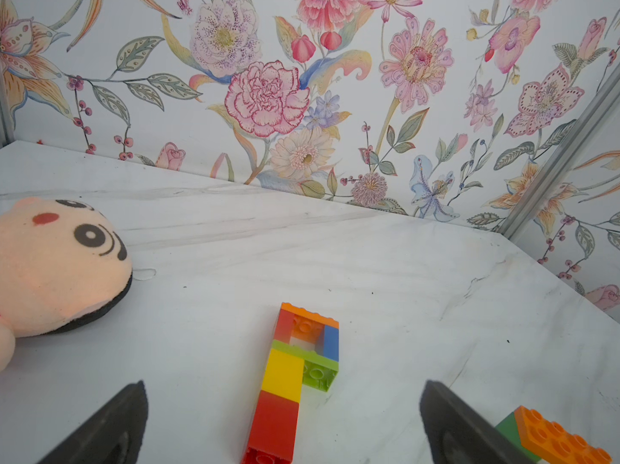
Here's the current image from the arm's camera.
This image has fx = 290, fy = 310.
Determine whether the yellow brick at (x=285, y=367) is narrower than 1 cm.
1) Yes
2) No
2
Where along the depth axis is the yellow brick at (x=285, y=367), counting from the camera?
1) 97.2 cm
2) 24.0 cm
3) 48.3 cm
2
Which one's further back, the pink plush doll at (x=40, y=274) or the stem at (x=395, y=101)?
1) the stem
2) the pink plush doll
1
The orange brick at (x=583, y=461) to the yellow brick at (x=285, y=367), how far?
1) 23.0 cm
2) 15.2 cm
1
